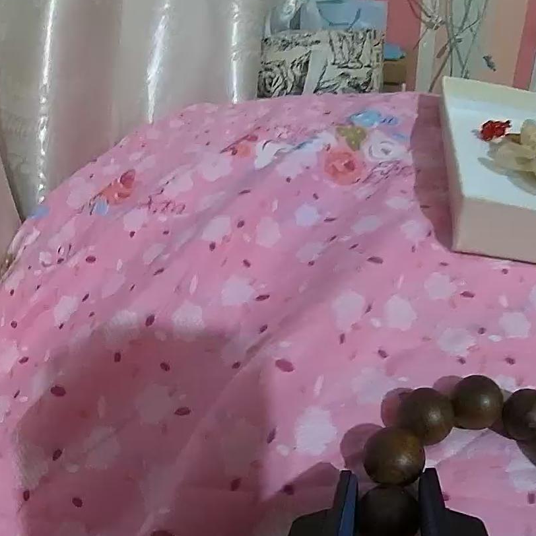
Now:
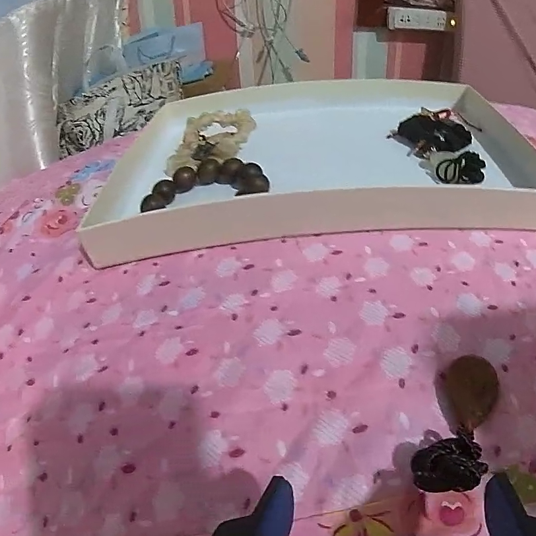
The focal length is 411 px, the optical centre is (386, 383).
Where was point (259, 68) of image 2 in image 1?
[438, 64]
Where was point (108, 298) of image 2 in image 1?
[495, 300]
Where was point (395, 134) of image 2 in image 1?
out of view
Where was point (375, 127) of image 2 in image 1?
out of view
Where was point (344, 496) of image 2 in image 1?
out of view
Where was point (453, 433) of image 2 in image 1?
out of view
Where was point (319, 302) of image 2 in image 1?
out of view
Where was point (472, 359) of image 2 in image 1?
out of view
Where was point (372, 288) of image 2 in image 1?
out of view
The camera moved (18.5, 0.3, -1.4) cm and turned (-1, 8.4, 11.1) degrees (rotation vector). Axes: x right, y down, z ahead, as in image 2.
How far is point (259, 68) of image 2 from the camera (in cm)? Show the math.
In image 1: (438, 64)
Lens distortion: too large to triangulate
Depth ≈ 76.7 cm
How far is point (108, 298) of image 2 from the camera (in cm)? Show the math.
In image 1: (495, 300)
Lens distortion: too large to triangulate
Depth ≈ 20.4 cm
